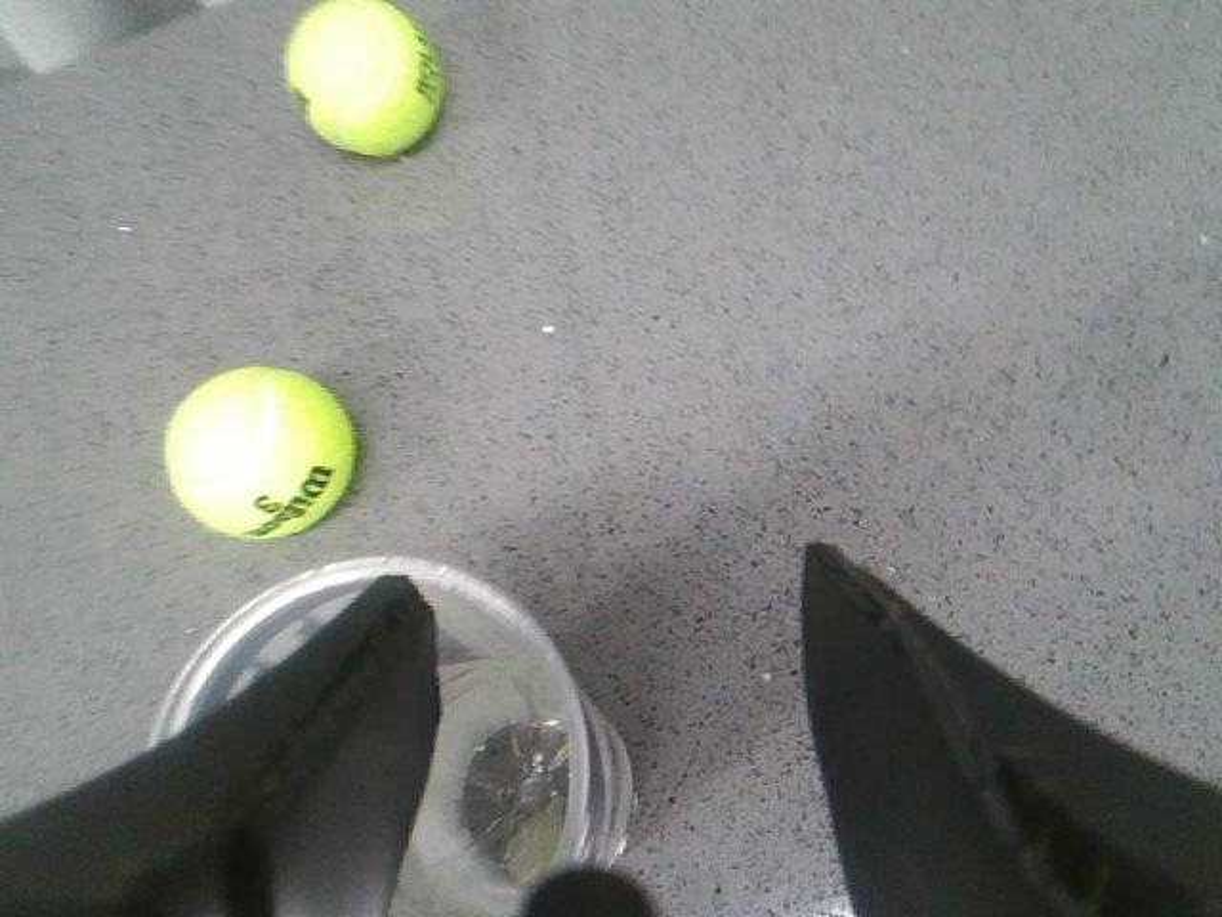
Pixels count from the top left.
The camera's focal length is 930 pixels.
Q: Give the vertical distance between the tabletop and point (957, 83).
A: Approximately 0.0 inches.
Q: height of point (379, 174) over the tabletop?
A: Approximately 0.0 inches.
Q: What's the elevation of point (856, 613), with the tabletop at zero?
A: Approximately 10.6 inches.
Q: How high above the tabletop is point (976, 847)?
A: Approximately 11.3 inches.
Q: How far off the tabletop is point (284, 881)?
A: Approximately 11.5 inches.
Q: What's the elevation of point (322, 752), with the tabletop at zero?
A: Approximately 11.4 inches.
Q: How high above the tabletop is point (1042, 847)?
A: Approximately 11.7 inches.
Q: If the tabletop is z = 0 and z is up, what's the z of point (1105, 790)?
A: Approximately 11.7 inches.
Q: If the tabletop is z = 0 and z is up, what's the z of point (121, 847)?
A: Approximately 12.1 inches.
